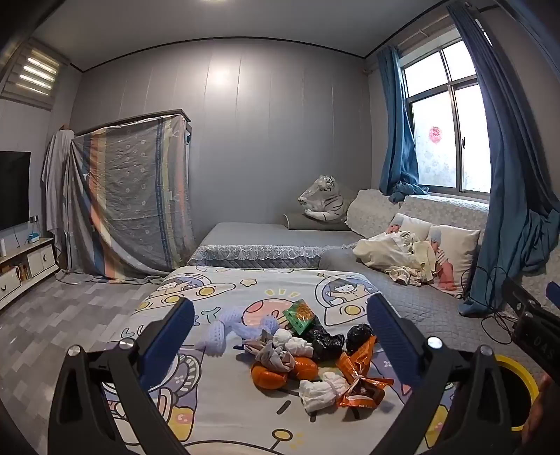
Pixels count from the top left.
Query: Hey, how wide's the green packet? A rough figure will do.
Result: Approximately 2 inches.
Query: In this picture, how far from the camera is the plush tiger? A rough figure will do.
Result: Approximately 93 inches.
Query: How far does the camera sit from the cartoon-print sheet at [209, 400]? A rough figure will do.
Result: Approximately 10 inches.
